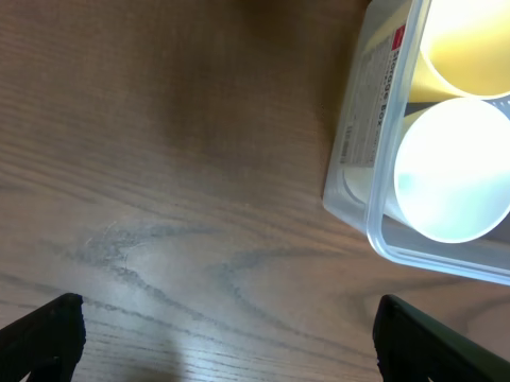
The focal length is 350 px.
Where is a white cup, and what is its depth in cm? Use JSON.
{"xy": [459, 163], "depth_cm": 19.1}
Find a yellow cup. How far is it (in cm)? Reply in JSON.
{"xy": [488, 42], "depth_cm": 19.9}
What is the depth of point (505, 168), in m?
0.186
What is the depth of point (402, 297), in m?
0.287
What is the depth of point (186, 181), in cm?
25.7
